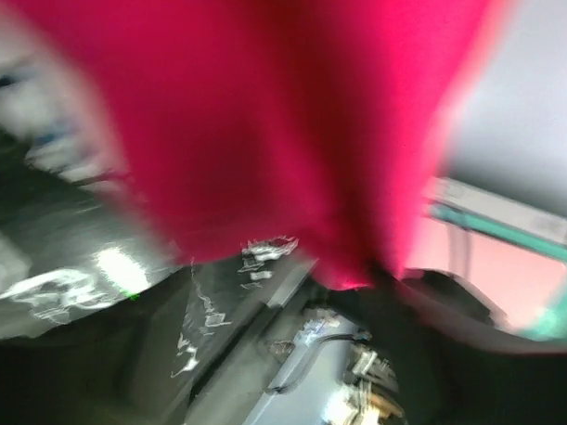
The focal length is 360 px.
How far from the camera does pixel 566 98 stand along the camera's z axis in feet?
1.360

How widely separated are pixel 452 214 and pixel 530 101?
17.2 centimetres

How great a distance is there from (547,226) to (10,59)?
574mm

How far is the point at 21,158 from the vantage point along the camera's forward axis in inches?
4.91

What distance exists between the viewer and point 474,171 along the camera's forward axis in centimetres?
56.1

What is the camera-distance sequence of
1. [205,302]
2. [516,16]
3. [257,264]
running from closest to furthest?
[205,302] → [257,264] → [516,16]

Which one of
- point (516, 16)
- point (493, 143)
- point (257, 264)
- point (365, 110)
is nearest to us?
point (365, 110)

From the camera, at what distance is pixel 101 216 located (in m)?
0.158

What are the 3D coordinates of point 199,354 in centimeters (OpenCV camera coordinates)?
(-6.1, 10.3, 26.2)

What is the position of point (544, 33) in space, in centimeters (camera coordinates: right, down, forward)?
(28.0, -19.2, 38.5)

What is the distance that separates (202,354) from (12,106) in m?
0.208

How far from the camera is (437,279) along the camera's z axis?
0.979ft

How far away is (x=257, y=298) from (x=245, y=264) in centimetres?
4.7

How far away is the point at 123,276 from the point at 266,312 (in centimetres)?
16.3

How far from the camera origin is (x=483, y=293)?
0.550 metres

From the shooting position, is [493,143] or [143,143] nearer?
[143,143]

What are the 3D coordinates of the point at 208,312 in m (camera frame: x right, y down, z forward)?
(-0.052, 0.069, 0.250)

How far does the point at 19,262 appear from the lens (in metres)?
0.137

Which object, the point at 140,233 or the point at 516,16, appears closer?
the point at 140,233

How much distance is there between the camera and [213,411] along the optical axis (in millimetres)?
306

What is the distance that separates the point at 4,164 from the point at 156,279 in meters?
0.097

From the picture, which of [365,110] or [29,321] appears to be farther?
[29,321]

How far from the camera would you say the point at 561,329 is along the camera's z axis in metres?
0.498
